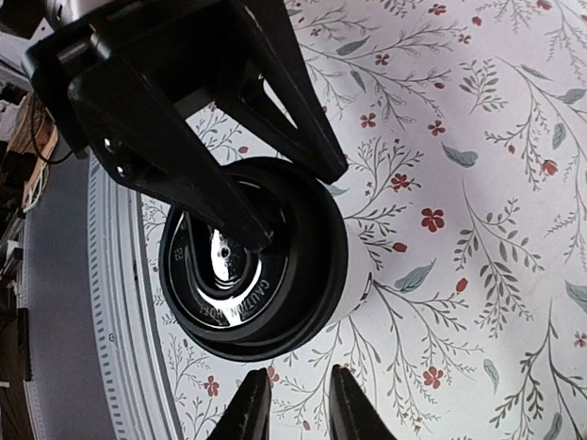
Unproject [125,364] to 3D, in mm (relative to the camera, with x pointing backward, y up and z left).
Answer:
(-312, -167, 194)

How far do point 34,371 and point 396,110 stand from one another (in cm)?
76.2

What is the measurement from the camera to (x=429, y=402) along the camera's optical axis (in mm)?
173

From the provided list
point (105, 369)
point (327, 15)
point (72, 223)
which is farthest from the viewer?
point (72, 223)

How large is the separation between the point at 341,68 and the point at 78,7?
223 mm

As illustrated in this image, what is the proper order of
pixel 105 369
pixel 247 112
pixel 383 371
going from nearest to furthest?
pixel 247 112, pixel 383 371, pixel 105 369

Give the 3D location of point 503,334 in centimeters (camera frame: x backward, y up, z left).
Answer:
(-16.2, -7.1, -13.1)

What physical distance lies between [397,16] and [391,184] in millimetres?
170

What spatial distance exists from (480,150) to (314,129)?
0.484ft

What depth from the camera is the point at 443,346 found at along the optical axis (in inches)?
7.05

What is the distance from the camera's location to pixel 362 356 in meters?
0.202

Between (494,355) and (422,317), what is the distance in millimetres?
55

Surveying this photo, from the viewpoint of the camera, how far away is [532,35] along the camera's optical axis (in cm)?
18.4

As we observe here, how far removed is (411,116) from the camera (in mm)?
224

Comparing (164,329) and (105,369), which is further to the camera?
(105,369)

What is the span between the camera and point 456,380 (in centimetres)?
16.9

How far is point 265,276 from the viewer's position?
0.359 ft

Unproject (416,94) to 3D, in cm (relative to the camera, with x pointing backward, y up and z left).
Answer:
(-22.5, 9.7, -9.6)

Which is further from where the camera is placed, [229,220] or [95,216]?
[95,216]

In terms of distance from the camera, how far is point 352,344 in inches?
8.17

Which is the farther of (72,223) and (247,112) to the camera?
(72,223)

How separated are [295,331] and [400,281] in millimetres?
115

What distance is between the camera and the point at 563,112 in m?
0.166
